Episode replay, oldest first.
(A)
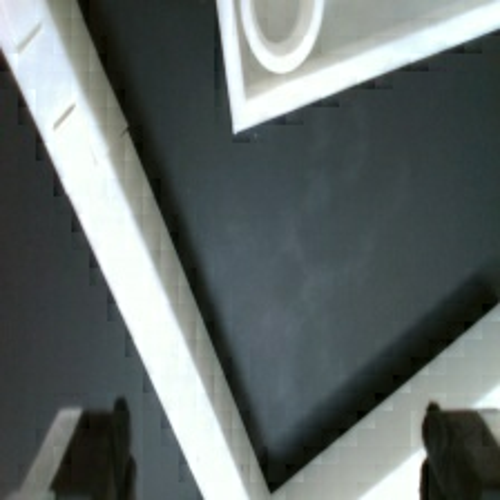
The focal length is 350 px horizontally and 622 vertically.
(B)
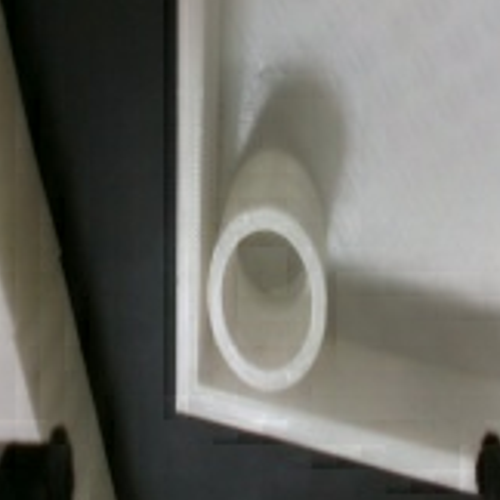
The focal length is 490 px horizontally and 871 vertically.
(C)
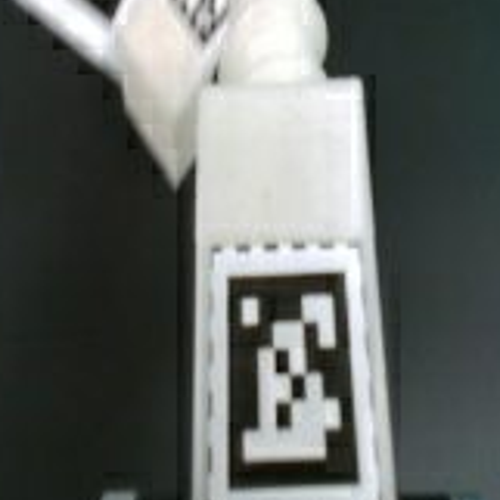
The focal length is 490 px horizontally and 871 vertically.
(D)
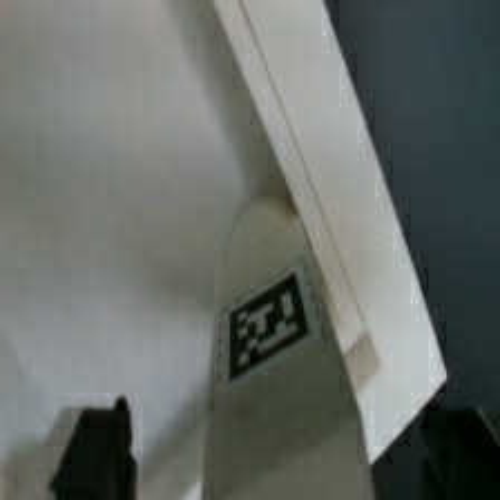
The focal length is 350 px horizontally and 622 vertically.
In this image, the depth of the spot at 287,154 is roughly 11.6 centimeters.
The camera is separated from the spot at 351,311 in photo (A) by 19.9 centimeters.
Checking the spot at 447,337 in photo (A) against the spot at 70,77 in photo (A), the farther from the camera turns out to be the spot at 447,337 in photo (A).
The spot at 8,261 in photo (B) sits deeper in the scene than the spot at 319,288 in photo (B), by 2.0 centimeters.
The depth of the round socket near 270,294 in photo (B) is 15.6 centimeters.
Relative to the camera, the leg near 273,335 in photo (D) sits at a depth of 8.9 centimeters.
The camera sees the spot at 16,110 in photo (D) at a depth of 13.7 centimeters.
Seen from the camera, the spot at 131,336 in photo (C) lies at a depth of 18.4 centimeters.
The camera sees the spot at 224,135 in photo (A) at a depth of 17.5 centimeters.
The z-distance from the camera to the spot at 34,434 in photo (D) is 16.3 centimeters.
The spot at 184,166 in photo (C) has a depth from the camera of 19.8 centimeters.
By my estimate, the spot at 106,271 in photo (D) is 15.2 centimeters from the camera.
